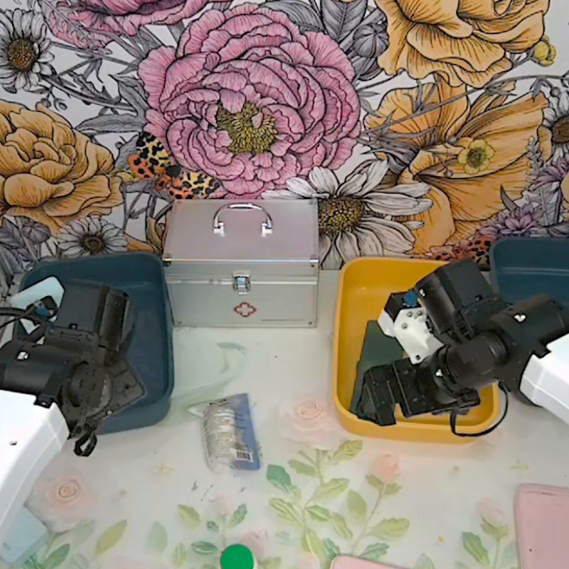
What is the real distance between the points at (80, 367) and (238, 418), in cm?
49.2
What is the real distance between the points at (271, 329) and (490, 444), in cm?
41.1
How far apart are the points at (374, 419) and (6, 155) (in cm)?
75.7
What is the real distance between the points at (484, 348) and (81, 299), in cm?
37.1
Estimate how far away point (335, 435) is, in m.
1.027
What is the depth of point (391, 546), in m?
0.910
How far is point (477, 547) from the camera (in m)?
0.909
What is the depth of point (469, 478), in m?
0.988
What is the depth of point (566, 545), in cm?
88.2
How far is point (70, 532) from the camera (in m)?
0.920
